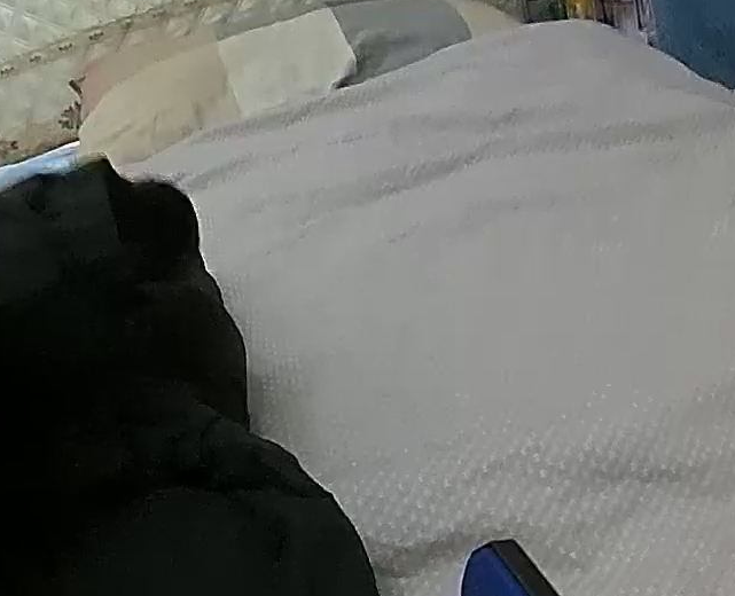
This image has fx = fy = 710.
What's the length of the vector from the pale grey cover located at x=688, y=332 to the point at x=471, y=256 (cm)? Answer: 16.3 cm.
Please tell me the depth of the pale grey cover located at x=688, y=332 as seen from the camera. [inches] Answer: 15.1 in.
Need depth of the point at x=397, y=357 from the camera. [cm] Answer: 41.1 cm.
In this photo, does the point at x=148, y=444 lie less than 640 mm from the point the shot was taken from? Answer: Yes.
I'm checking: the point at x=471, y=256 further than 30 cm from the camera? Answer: Yes.
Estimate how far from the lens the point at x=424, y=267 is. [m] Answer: 0.484 m.
